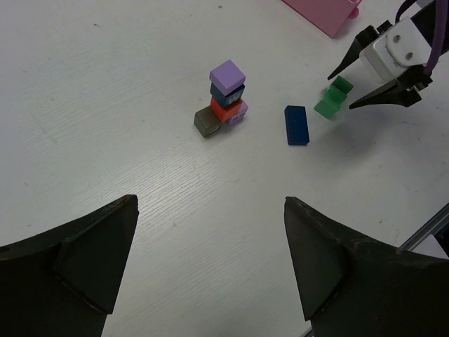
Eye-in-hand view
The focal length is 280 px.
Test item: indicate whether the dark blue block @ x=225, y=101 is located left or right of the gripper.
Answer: right
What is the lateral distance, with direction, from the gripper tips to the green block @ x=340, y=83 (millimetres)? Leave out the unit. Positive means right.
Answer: 195
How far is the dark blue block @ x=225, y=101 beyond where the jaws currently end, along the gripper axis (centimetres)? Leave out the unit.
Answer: 19.4
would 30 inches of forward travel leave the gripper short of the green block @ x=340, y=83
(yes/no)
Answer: no
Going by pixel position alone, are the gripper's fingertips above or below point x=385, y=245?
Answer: above
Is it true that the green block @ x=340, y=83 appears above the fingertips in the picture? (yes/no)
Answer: yes
